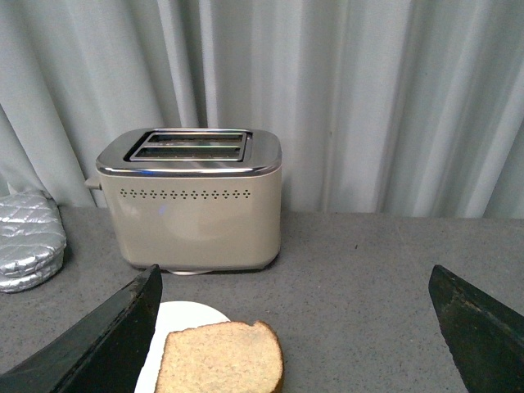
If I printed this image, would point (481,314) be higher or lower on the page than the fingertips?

In the image, point (481,314) appears lower than the fingertips.

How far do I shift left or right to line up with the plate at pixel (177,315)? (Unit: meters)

The TCP must translate sideways to align with the plate at pixel (177,315), by 0.119 meters left.

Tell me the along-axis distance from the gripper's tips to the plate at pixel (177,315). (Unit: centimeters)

The fingertips would come level with the plate at pixel (177,315) after a forward move of 21.4 centimeters.

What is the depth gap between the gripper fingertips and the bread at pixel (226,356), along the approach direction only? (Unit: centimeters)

The approach-axis offset between the TCP and the bread at pixel (226,356) is 14.4 centimeters.

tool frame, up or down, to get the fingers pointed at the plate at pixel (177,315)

In the gripper's frame, the vertical direction toward the plate at pixel (177,315) is down.

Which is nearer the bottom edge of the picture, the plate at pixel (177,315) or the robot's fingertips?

The plate at pixel (177,315) is nearer the bottom of the picture than the robot's fingertips.

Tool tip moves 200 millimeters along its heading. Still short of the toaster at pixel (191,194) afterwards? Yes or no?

yes

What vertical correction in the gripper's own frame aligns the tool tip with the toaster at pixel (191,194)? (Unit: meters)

The gripper's vertical error to the toaster at pixel (191,194), expressed in its own frame, is 0.134 meters down.

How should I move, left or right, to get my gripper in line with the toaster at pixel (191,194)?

To bring the tool in line with the toaster at pixel (191,194), nudge it left.

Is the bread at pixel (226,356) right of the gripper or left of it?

Measured against the claw, the bread at pixel (226,356) lies left.

